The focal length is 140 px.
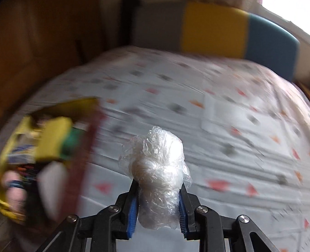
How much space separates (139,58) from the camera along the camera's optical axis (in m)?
0.574

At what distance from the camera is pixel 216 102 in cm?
34.4

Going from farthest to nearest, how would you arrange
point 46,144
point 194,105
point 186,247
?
point 194,105 → point 46,144 → point 186,247

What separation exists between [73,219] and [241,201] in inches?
8.81

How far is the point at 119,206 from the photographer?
0.074 m

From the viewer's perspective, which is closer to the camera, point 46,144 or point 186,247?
point 186,247

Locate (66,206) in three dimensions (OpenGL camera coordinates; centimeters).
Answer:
(-11.7, -10.0, -13.4)

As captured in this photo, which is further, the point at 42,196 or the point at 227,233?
the point at 42,196

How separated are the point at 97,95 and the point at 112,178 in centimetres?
27.3

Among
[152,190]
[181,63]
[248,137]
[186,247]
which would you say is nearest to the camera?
[152,190]

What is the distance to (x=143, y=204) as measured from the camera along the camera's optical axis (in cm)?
8.8

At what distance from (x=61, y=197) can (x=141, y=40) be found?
997 mm

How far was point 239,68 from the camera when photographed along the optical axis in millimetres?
517

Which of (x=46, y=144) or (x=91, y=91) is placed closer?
(x=46, y=144)

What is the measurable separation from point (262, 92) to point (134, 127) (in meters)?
0.436

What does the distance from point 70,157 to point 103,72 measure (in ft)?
1.338

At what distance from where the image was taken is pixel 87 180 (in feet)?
0.649

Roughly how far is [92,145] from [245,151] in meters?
0.295

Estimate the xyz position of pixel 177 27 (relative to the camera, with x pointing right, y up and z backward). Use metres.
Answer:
(0.130, 0.619, -0.708)

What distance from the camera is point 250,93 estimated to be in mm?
380

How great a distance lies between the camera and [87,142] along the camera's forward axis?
218 mm

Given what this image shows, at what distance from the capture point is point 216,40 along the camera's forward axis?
0.651m

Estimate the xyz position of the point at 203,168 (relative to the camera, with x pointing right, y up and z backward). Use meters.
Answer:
(0.081, -0.068, -0.214)
